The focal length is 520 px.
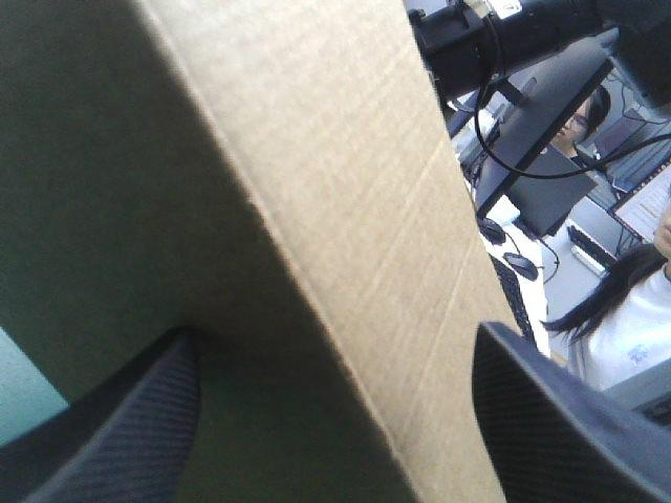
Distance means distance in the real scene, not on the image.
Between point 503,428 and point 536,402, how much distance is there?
17 mm

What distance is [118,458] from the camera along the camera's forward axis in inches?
3.10

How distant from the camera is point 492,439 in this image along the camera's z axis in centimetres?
10.8

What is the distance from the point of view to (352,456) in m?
0.125

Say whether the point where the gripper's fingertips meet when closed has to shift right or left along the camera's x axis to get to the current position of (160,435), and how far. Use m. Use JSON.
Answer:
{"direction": "left", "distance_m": 0.033}

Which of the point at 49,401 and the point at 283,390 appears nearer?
the point at 283,390

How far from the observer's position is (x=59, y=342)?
13.6 centimetres

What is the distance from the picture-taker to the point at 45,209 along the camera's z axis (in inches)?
4.44

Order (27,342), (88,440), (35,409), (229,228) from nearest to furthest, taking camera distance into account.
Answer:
(88,440) → (229,228) → (27,342) → (35,409)

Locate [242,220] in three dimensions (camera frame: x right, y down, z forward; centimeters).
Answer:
(-1.7, -0.1, 9.9)

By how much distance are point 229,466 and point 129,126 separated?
9.7cm

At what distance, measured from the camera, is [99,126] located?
9.8 centimetres

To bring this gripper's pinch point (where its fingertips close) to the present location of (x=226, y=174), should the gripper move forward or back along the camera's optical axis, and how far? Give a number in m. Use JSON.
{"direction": "back", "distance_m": 0.025}

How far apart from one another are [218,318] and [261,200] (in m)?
0.032

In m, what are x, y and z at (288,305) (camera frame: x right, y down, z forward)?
(-0.009, 0.016, 0.107)

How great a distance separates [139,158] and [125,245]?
2.2 cm

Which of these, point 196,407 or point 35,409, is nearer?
point 196,407

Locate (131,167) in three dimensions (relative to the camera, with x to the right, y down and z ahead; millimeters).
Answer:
(-38, -11, 100)

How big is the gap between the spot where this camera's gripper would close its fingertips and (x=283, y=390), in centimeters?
1.4

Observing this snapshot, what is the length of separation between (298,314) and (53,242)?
5.8 centimetres

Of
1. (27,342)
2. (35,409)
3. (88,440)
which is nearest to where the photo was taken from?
(88,440)

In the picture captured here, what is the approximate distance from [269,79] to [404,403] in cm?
8.6

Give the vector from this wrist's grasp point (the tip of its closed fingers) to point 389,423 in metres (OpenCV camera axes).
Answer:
(0.012, 0.016, 0.004)

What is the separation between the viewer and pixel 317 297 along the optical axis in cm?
10.8

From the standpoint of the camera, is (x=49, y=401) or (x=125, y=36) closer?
(x=125, y=36)

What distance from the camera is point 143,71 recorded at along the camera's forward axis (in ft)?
0.294

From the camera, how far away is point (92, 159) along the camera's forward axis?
10.2 centimetres
